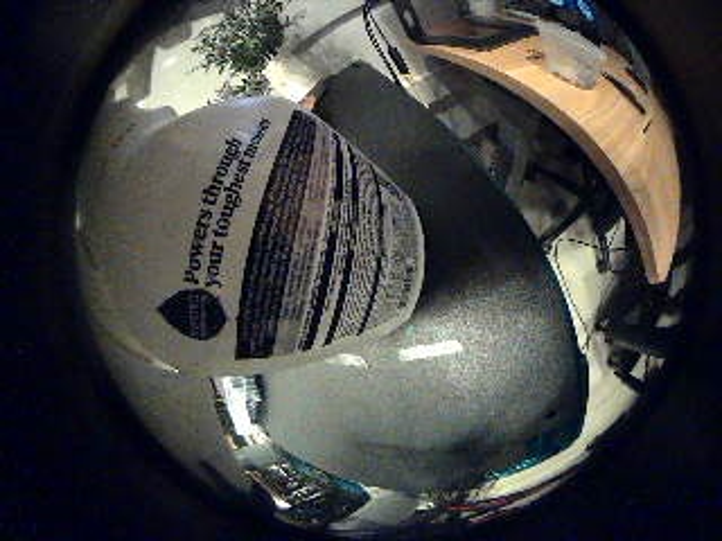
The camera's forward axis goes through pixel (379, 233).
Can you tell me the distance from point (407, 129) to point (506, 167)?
0.46m

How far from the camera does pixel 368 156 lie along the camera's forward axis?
184 mm

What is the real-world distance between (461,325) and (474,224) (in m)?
0.07

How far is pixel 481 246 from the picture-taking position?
0.350 ft

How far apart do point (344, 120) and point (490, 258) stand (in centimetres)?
27.9

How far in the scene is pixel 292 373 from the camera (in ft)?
0.49

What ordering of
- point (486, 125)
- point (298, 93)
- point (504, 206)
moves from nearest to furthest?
point (504, 206)
point (298, 93)
point (486, 125)

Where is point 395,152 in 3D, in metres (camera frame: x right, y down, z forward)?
(0.012, -0.082, 0.167)

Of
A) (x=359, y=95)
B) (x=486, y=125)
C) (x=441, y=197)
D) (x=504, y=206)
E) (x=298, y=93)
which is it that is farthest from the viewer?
(x=486, y=125)

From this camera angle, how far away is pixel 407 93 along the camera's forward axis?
0.638 ft

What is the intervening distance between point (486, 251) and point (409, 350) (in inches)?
3.53

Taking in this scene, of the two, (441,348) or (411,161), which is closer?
(441,348)

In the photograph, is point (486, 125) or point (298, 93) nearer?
point (298, 93)

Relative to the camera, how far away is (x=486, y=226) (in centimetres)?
10.9

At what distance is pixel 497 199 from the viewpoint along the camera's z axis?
0.11 meters

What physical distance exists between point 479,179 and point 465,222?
0.04 m

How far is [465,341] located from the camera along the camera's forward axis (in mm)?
93

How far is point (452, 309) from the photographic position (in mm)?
104

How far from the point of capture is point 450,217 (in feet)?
0.40

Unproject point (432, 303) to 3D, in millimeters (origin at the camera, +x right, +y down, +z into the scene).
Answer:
(33, 51, 111)

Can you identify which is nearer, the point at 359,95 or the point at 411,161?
the point at 411,161

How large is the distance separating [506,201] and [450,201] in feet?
0.14

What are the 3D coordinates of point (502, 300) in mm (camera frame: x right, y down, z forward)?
(76, 46, 91)
